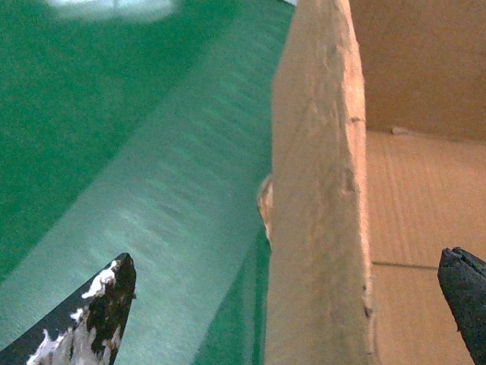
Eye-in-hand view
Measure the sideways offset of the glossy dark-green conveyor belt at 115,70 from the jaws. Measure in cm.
left 15.4 cm

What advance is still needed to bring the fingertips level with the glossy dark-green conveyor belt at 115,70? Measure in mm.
311 mm

